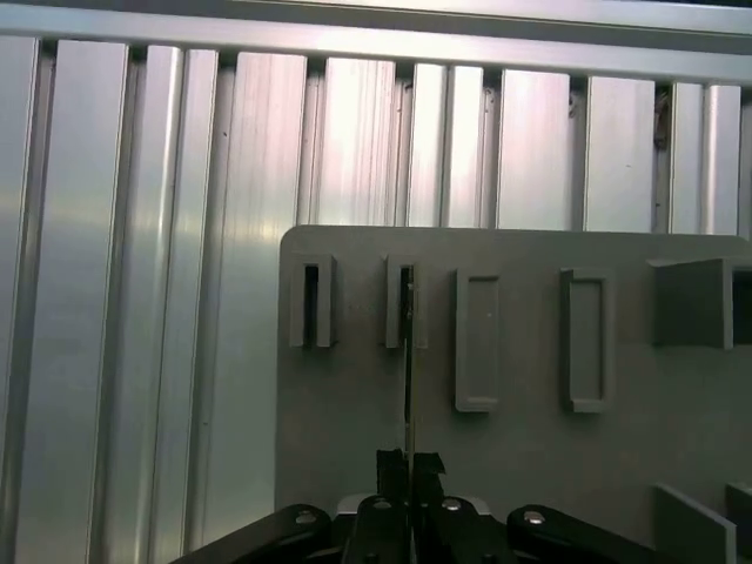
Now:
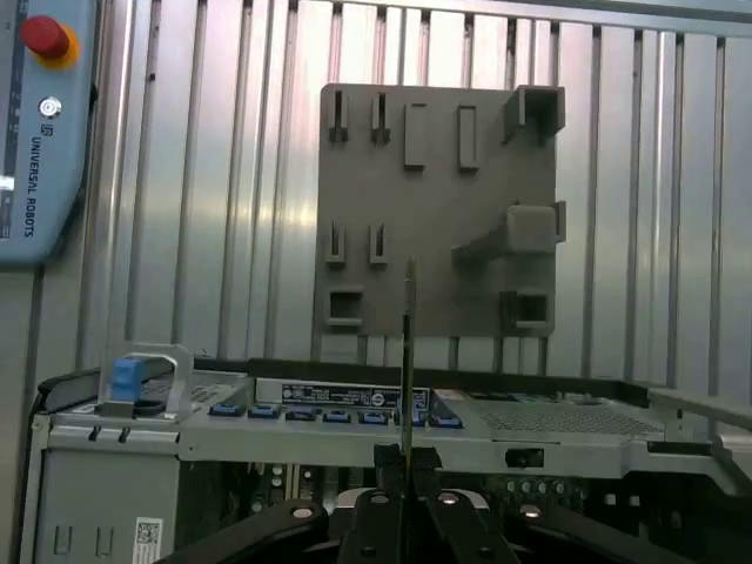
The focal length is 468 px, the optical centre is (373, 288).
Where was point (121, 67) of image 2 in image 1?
out of view
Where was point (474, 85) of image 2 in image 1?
[590, 215]
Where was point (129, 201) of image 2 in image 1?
out of view
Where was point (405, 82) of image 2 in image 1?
[454, 215]
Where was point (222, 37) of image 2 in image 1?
[87, 128]
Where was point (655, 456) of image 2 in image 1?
out of view
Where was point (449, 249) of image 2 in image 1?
out of view
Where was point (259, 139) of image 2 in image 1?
[159, 336]
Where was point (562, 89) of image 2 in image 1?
out of view
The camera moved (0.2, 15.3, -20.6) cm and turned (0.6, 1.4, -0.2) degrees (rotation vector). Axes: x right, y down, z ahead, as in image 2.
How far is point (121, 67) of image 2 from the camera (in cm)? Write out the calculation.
Same point in image 1: out of view, so can't triangulate
Estimated depth ~ 40.4 cm
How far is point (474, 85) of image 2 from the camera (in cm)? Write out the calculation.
Same point in image 1: (590, 215)
Lens distortion: small
Corrected for the turn = (590, 215) rotated by (-0.6, -1.4, 0.2) degrees = (576, 222)
Parallax in y = 222 - 85 = 137 px
Pixels from centre = 222 - 288 = -66 px
Depth = (focal length * move down - pixels from centre * move ahead) / parallax = (468 * 15.3 - (-66) * (-20.6)) / 137 = (7160.4 - 1359.6) / 137 = 5800.8 / 137 = 42.3 cm
